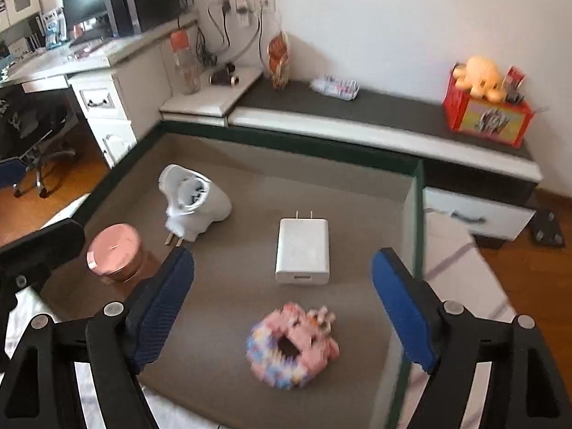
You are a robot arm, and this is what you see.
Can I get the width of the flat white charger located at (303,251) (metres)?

0.040 metres.

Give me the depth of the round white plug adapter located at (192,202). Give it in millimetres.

236 millimetres.

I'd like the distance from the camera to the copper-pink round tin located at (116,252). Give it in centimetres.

17.8 centimetres.

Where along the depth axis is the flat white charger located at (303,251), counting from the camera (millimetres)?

211 millimetres.

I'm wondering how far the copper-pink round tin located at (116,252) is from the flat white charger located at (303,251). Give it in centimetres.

14.1 centimetres.

